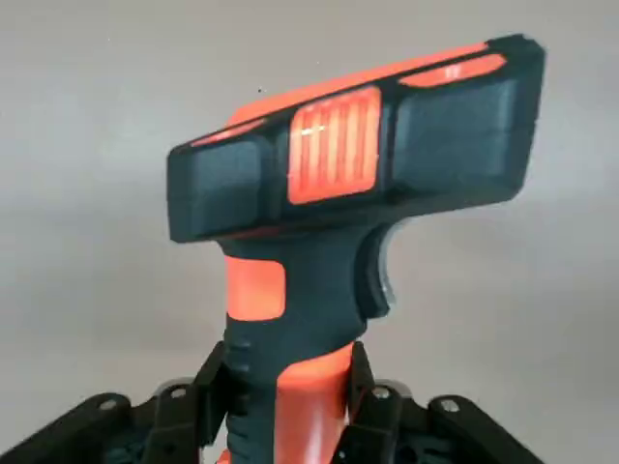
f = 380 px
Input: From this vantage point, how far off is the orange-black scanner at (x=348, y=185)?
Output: 9.0 cm.
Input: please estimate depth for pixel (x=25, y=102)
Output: 41.8 cm.
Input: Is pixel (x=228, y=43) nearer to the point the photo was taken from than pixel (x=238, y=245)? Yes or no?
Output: No.
